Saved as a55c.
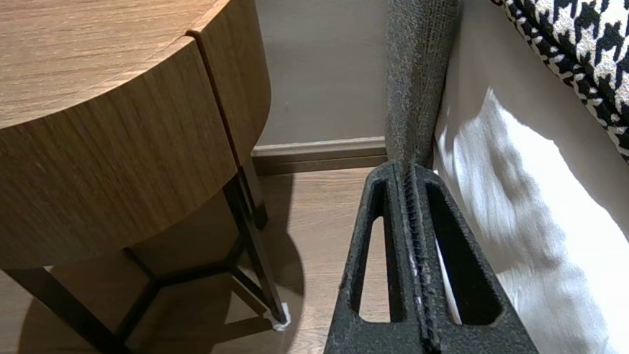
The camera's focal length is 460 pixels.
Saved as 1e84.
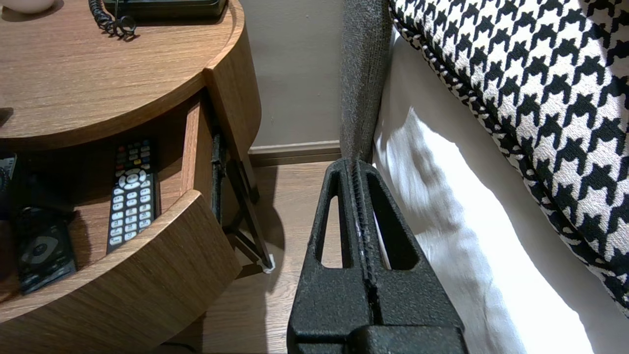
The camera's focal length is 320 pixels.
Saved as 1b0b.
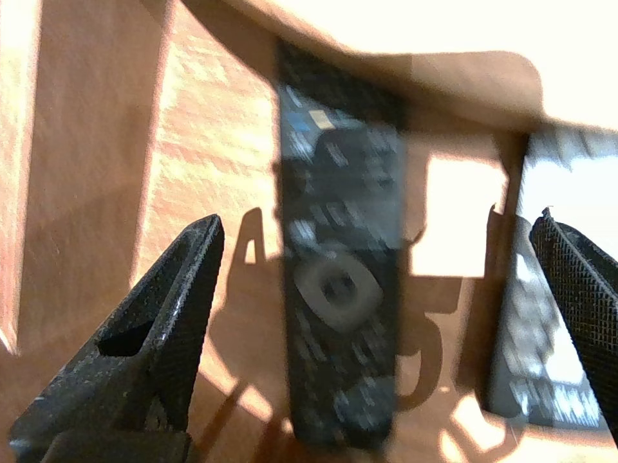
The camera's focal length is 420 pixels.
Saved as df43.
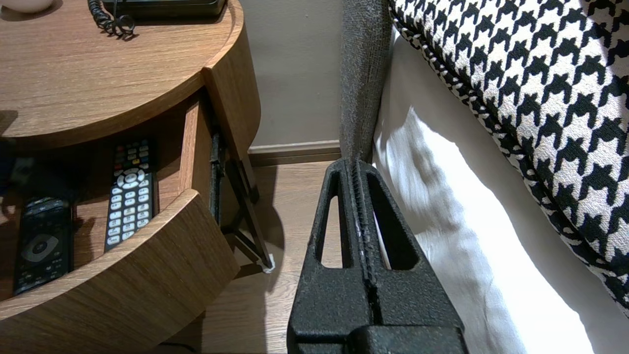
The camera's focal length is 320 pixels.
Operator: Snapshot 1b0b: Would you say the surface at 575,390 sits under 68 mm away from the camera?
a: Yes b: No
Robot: b
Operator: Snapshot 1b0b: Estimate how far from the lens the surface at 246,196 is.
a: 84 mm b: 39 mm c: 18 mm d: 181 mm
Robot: d
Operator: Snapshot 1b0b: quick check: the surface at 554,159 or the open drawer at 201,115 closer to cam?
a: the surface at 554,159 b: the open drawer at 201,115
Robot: a
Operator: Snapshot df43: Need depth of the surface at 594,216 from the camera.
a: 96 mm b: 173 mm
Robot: b
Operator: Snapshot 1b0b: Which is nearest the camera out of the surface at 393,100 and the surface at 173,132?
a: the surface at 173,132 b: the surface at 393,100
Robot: b
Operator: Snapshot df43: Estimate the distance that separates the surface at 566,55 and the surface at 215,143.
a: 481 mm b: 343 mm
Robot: b
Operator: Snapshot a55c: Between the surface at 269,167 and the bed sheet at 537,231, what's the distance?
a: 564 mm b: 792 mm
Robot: b
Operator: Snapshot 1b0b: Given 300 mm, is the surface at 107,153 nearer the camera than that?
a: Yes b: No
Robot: a
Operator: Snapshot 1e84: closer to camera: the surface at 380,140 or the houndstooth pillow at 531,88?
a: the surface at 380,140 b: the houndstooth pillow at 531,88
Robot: b
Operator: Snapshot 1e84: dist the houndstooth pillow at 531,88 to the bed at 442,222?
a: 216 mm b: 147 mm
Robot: b
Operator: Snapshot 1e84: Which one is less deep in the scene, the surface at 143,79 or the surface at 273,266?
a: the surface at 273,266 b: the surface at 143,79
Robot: b
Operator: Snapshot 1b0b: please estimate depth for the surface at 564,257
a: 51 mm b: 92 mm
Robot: b
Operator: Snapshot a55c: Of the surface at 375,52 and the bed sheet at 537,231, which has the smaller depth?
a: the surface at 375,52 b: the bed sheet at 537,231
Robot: b
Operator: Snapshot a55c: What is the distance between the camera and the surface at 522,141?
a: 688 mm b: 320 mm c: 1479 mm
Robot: b
